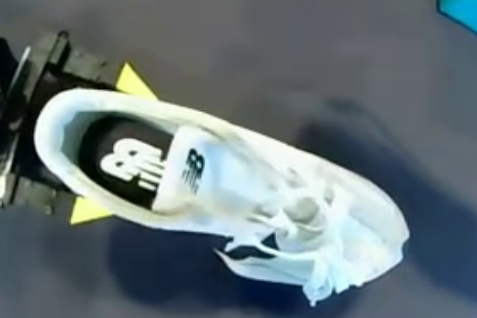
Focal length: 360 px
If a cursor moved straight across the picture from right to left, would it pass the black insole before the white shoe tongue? no
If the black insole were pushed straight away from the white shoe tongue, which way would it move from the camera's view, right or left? left
